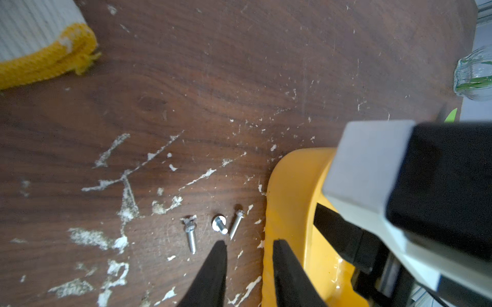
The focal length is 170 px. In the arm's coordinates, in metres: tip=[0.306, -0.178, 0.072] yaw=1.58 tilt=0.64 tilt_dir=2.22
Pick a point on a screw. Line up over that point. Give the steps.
Screw: at (239, 213)
Spot straight below the gripper: (211, 209)
Offset right in the picture ≈ 0.024 m
Offset up in the picture ≈ -0.007 m
Picture right, in the arm's axes = (cos(yaw), sin(yaw)) = (cos(1.58), sin(1.58)) = (-0.009, 1.000)
Picture up, in the arm's axes = (-sin(yaw), cos(yaw)) = (-1.000, -0.009)
Move = offset right · picture right + offset up · picture up = 0.024 · (-0.009, 1.000) + (-0.007) · (-1.000, -0.009) = (0.007, 0.024) m
Target = tip + move = (0.306, -0.178) + (0.007, 0.024) = (0.313, -0.154) m
Length of the move = √(0.007² + 0.024²) = 0.025 m
Already lined up (within 0.02 m)? 0.025 ≥ 0.02, so no
